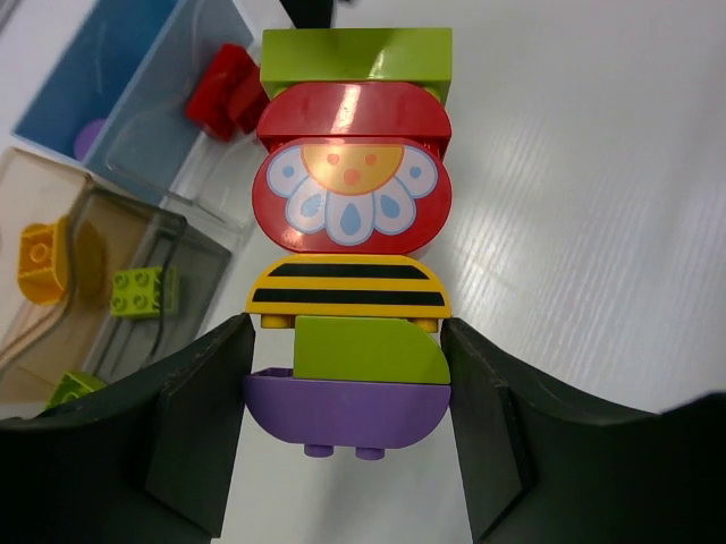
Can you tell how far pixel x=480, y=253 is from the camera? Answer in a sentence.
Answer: From the lens, pixel x=480, y=253 is about 28.0 centimetres away.
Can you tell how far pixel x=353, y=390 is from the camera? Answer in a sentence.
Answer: From the lens, pixel x=353, y=390 is about 13.0 centimetres away.
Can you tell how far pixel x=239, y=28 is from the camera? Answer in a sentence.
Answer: From the lens, pixel x=239, y=28 is about 34.8 centimetres away.
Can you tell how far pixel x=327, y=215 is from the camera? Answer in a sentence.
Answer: From the lens, pixel x=327, y=215 is about 13.8 centimetres away.
